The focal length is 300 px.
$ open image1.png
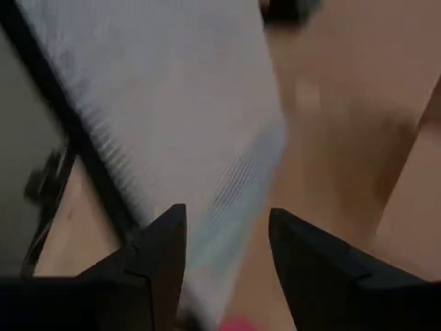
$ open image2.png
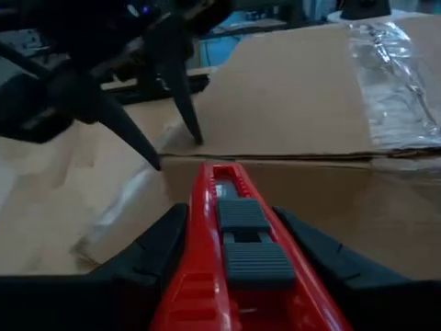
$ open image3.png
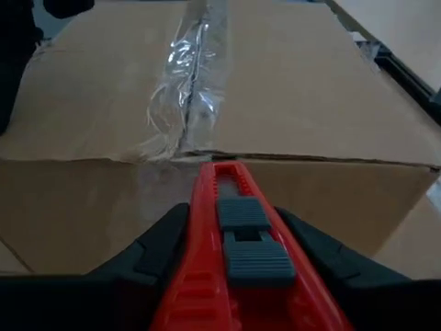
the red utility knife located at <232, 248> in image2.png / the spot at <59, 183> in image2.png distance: 45.6 cm.
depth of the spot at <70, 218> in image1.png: 44.1 cm.
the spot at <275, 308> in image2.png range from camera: 6.5 cm.
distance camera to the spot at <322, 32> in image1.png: 66.1 cm.
